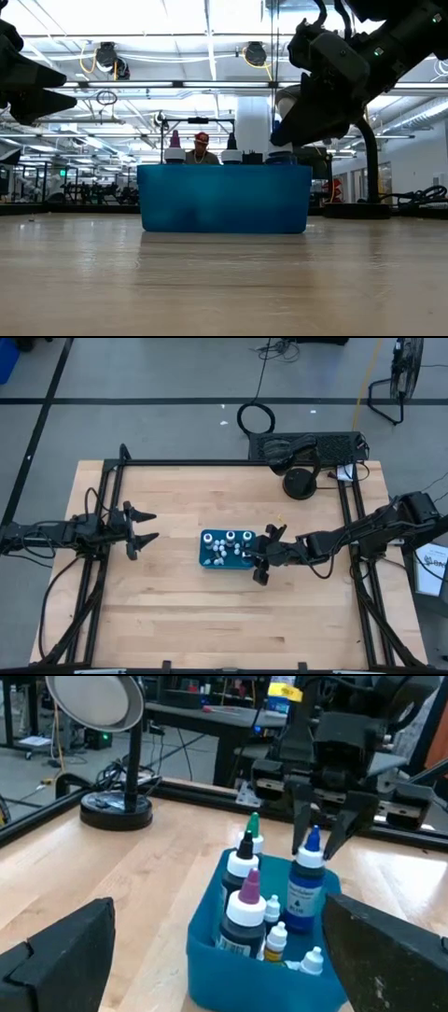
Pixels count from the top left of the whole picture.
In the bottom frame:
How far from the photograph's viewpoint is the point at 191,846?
593 millimetres

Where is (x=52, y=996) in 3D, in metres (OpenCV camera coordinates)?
(-0.031, 0.028, 0.064)

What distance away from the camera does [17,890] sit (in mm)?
412

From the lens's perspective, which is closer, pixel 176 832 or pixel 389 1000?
pixel 389 1000

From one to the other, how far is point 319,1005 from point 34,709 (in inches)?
160.54

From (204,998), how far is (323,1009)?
91mm

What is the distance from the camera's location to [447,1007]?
0.07 meters

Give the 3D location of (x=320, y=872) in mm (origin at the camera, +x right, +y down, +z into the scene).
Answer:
(96, 28, 383)

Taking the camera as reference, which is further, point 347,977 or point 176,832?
point 176,832

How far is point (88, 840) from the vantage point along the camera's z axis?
0.55m

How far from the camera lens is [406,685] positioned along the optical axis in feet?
1.18

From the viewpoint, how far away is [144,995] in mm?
309

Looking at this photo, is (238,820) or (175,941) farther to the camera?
(238,820)

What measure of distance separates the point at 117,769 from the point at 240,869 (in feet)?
1.49

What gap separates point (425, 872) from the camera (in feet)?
2.12

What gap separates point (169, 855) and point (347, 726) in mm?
303

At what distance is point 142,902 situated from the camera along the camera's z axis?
0.43m
